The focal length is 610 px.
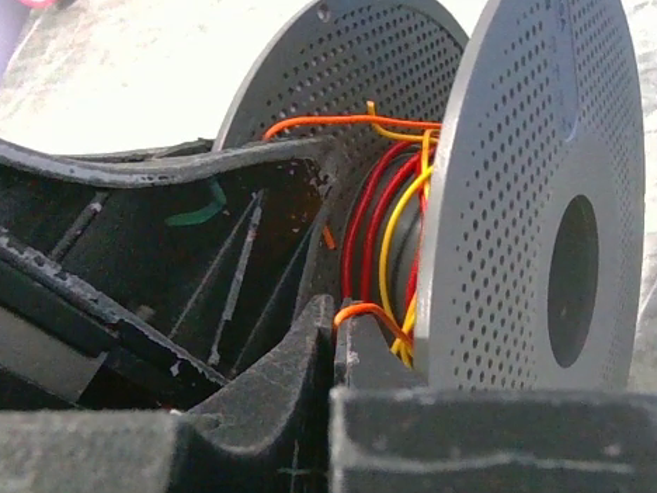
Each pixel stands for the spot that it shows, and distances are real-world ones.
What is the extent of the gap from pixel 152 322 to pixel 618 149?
0.152 m

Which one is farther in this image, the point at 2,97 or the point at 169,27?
the point at 2,97

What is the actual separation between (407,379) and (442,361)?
27 millimetres

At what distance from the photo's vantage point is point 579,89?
0.531ft

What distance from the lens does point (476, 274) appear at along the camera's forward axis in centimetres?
13.1

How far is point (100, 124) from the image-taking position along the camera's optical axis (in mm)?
538

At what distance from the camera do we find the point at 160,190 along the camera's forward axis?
125mm

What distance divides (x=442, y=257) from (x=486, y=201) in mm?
19

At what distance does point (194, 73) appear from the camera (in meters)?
0.495

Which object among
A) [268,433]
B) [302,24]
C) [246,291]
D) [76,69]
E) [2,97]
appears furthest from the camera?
[2,97]

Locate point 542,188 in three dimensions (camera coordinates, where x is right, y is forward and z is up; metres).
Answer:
(0.054, 0.151, 0.015)

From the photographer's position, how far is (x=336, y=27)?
0.585 feet

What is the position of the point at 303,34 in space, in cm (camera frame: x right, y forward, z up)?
(-0.7, 17.0, 5.9)

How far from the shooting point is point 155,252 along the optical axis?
12.7 cm

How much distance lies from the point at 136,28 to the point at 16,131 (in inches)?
6.35

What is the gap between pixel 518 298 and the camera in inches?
5.82

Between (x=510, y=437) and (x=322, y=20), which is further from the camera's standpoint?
(x=322, y=20)

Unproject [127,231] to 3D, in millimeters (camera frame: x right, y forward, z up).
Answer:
(-39, 120, 3)

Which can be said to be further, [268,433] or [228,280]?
[228,280]

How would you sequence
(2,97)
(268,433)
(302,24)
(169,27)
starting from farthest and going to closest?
(2,97) → (169,27) → (302,24) → (268,433)

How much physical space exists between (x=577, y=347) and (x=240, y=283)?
0.109 metres

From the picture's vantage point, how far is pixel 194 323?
0.133 meters

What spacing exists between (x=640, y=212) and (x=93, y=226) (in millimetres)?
193
